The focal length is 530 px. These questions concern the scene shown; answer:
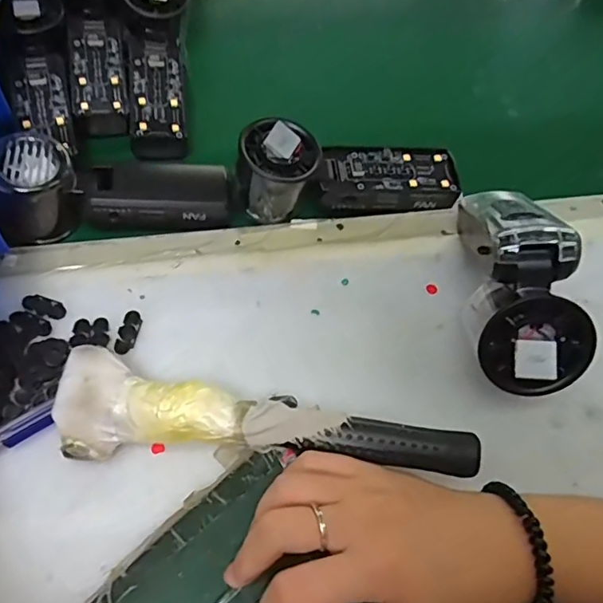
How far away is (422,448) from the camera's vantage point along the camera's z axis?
26.9 centimetres

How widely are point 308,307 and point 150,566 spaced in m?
0.18

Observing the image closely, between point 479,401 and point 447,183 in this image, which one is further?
point 447,183

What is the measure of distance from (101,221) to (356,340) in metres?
0.20

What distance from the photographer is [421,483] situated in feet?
0.86

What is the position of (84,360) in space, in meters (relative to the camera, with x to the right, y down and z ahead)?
(-0.121, 0.033, 0.285)

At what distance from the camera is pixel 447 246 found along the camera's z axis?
386 millimetres

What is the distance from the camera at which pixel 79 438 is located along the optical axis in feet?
0.89

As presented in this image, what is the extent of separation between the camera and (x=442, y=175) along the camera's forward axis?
411 mm

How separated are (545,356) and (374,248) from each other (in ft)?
0.47

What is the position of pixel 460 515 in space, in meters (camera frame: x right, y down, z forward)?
(0.074, 0.100, 0.250)

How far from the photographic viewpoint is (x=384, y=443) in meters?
0.27

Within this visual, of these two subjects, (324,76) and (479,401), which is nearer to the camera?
(479,401)

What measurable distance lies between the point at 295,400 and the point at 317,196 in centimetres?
15.5

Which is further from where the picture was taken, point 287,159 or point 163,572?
point 287,159

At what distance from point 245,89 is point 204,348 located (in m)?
0.87

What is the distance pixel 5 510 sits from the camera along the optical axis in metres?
0.27

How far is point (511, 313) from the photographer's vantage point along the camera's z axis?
0.984 feet

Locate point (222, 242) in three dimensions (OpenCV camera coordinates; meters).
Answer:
(-0.057, -0.042, 0.383)

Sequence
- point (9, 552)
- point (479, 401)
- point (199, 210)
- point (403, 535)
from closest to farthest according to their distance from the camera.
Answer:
1. point (403, 535)
2. point (9, 552)
3. point (479, 401)
4. point (199, 210)

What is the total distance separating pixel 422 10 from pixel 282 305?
28.18 inches

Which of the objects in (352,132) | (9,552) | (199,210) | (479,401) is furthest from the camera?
(352,132)

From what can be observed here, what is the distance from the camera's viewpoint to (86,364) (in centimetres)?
28.3
